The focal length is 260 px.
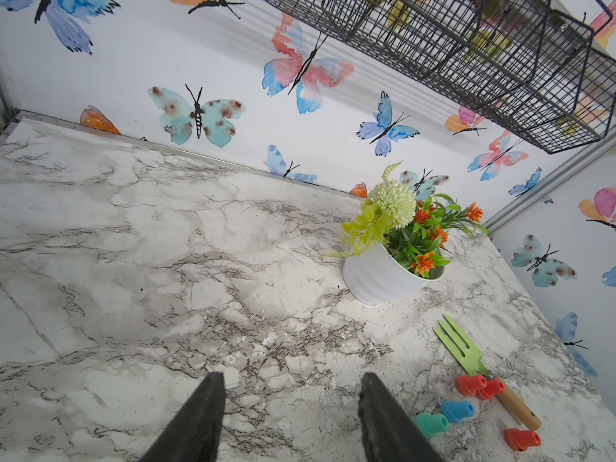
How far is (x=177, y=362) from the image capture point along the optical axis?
266mm

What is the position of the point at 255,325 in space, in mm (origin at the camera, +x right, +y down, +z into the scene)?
(-70, 116, 329)

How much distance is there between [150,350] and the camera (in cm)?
26.0

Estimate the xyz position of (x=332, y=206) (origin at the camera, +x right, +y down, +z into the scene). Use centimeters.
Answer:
(4.9, -4.8, 55.4)

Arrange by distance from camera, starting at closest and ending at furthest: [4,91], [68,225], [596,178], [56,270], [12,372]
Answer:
[12,372], [56,270], [68,225], [4,91], [596,178]

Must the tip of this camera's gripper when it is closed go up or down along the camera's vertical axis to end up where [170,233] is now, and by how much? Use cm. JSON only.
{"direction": "up", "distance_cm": 4.8}

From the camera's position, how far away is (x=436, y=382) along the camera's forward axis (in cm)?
41.6

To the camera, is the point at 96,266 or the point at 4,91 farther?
the point at 4,91

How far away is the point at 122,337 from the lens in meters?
0.254

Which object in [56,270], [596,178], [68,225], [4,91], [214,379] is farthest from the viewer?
[596,178]

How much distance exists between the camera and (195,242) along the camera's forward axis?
0.358m

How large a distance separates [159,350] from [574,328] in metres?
0.954

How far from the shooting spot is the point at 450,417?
371 millimetres

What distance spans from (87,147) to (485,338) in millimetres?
767

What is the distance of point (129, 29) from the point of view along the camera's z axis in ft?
1.097

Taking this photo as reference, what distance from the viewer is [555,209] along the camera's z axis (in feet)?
2.541

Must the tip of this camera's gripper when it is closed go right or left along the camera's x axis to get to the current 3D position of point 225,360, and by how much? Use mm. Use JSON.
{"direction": "left", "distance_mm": 89}

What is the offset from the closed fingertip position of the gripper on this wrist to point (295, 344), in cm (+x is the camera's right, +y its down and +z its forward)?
(-1.0, 9.0, 24.7)

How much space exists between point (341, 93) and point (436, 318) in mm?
424

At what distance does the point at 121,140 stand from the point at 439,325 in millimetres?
628

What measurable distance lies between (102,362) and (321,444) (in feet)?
0.800

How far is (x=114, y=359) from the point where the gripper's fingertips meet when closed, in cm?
24.7

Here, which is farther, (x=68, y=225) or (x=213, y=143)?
(x=213, y=143)

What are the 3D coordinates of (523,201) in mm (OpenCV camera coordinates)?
(632, -81, 820)

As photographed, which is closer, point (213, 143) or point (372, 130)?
point (213, 143)

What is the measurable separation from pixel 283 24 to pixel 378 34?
0.137m

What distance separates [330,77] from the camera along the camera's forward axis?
446 mm
